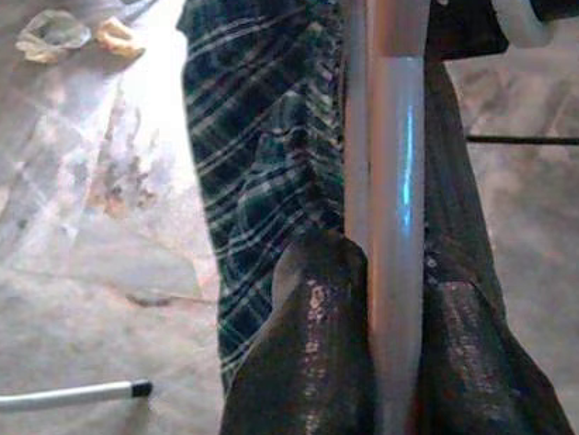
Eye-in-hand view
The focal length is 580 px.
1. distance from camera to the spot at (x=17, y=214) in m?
1.183 m.
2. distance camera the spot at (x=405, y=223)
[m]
0.065 m.
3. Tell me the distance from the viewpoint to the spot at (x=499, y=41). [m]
0.206 m.
